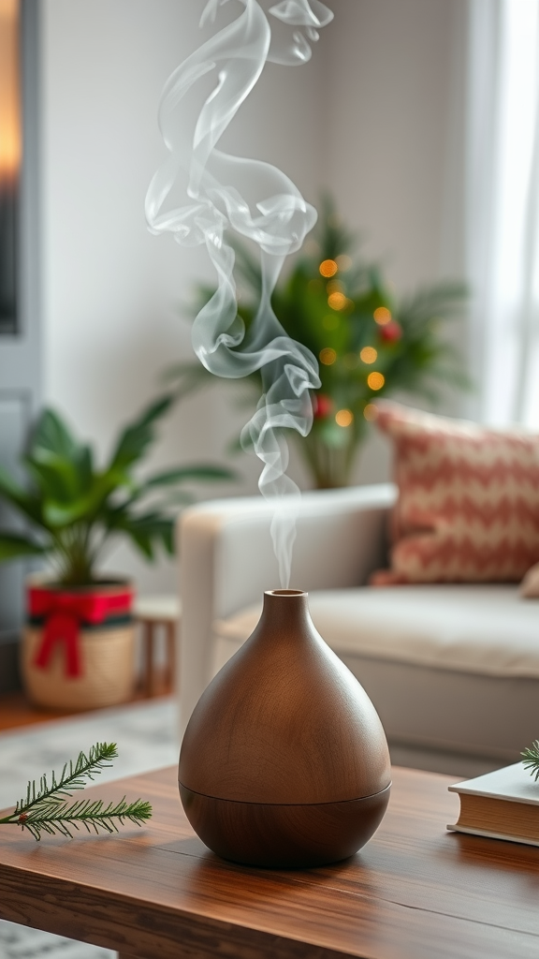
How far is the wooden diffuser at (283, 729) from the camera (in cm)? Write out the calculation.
Opposite edges: (283, 589), (283, 867)
Physical span ≈ 23.2 cm
Span in the image = 867 - 589 = 278 px
Focal length ≈ 1240 px
Distance = focal length * physical span / span in the image = 1240 * 23.2 / 278 = 103.5 cm
